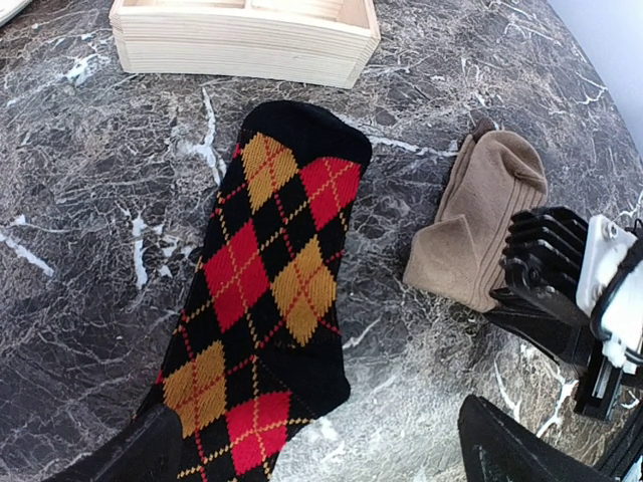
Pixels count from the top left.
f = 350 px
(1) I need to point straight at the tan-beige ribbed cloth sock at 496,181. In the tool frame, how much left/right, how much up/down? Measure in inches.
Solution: 5.2 in right / 1.4 in up
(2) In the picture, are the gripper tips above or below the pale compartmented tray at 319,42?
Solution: below
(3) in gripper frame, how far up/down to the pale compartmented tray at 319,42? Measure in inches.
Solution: 4.8 in up
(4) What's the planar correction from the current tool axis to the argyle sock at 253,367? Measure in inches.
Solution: 1.3 in left / 1.3 in down
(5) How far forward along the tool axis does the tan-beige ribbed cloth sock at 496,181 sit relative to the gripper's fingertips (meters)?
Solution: around 0.166 m
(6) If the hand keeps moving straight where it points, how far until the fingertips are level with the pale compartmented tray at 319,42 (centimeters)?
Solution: around 15.2 cm
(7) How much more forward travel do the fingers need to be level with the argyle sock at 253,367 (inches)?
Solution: around 2.3 in
